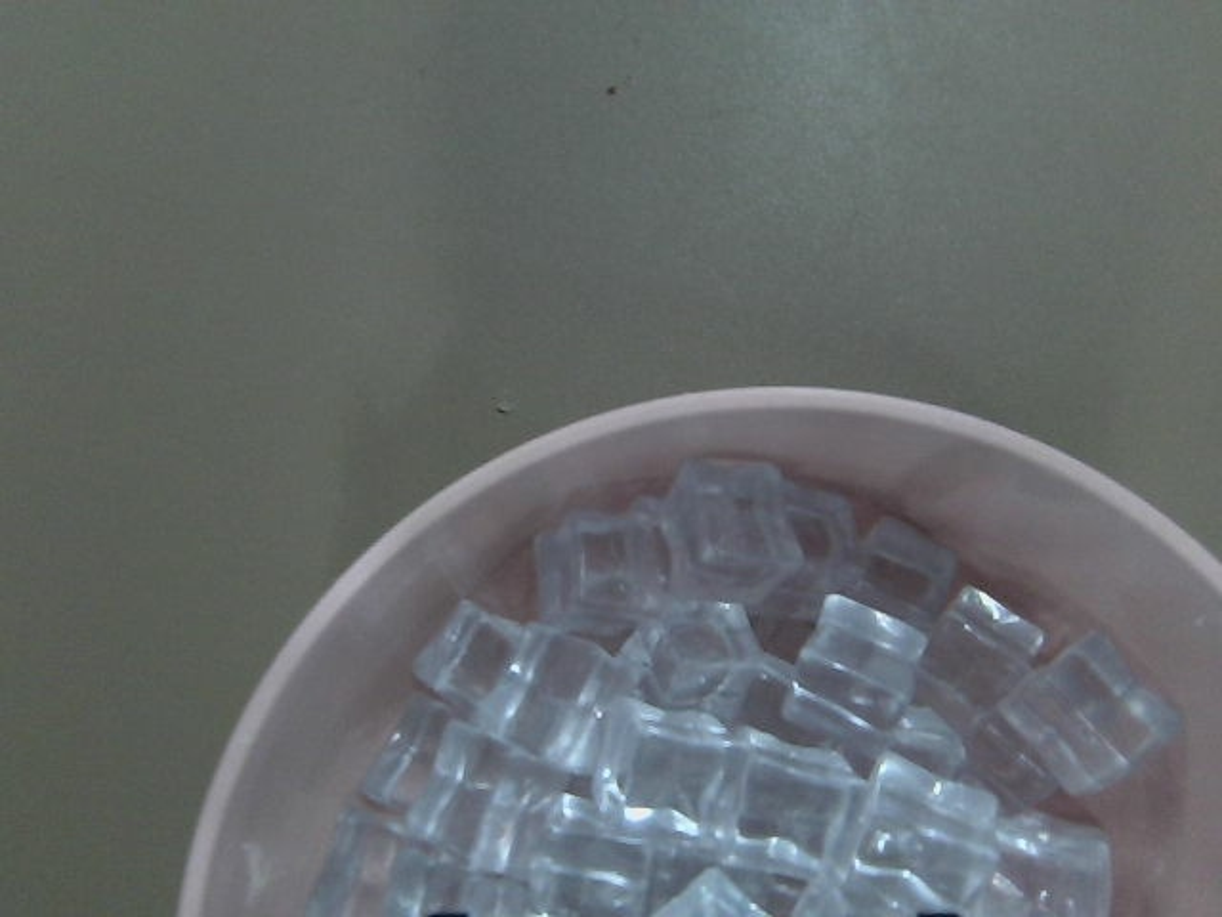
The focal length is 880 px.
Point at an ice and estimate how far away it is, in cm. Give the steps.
Location: (732, 539)
Endpoints: (733, 463), (733, 600)
Span in pixels = 600 - 463 = 137 px
Actual span ~ 2.9 cm
Depth = focal length * actual span / span in pixels = 880 * 2.9 / 137 = 18.6 cm
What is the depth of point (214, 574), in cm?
24.8
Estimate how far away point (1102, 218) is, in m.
0.245
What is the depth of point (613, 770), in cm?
17.9
